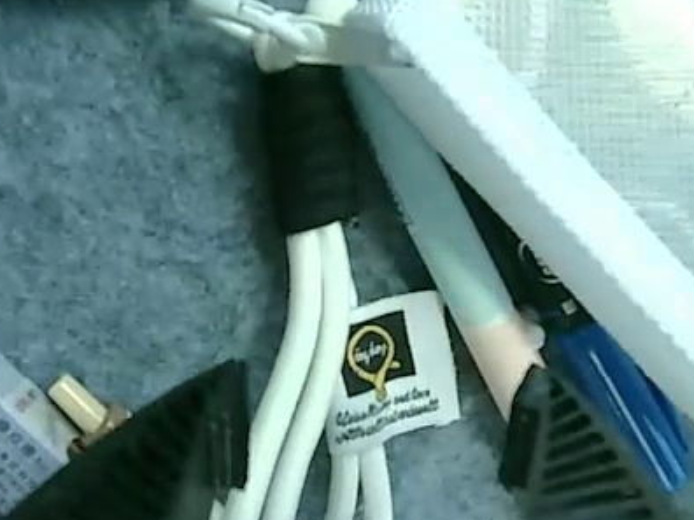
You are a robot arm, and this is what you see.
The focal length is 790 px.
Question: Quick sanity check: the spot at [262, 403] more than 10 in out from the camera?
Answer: no

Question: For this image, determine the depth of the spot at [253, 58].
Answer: around 6.0 in

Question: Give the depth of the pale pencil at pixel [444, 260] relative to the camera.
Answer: around 6.1 in

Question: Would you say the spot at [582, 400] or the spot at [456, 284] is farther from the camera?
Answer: the spot at [456, 284]

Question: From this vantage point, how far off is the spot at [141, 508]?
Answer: around 3.7 in

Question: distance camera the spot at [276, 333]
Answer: around 6.3 in

